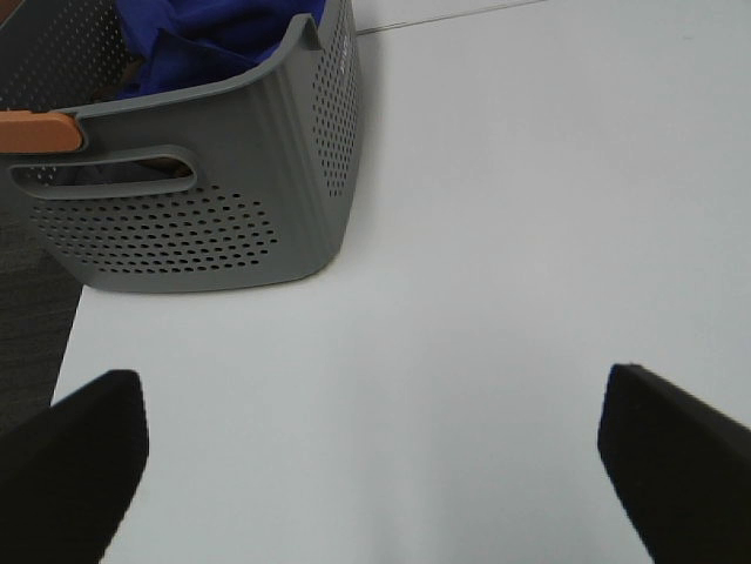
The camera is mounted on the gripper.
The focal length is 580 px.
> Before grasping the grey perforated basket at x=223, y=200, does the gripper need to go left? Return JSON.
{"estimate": true}
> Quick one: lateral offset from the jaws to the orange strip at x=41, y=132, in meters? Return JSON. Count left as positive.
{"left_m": 0.179}
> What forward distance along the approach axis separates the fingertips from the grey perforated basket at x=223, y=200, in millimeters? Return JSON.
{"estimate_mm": 268}
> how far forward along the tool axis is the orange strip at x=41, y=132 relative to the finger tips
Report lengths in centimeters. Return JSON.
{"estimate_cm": 22.6}
